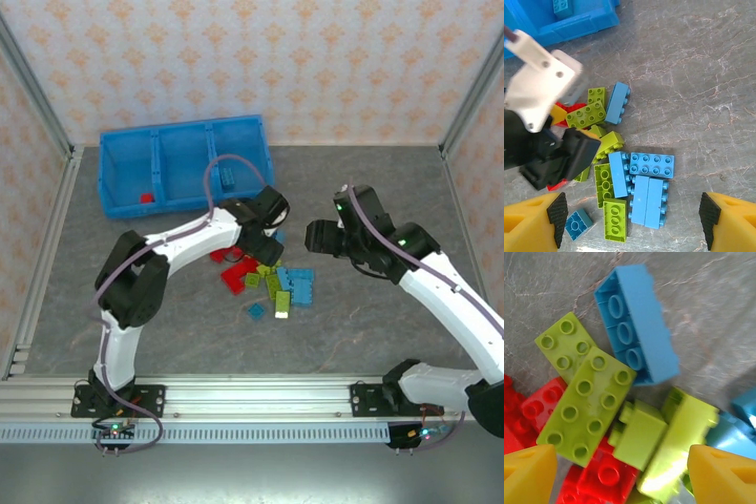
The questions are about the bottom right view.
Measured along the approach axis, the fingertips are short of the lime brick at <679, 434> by 2.3 centimeters.
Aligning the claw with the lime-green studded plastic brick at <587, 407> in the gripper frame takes 1.9 centimeters to the left and 0.4 centimeters up.
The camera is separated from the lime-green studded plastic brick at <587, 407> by 11.9 centimeters.
